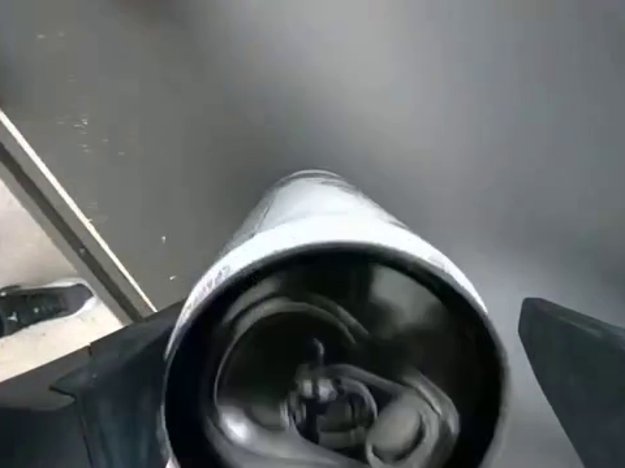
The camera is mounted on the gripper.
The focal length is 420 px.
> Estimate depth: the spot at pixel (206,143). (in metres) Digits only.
0.21
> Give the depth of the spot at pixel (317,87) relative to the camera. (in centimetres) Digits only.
21
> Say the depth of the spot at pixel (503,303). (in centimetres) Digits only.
24
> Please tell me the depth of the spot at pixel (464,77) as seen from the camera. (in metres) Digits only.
0.21
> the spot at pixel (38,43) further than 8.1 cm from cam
yes
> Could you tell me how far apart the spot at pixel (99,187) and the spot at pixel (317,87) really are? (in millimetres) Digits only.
121
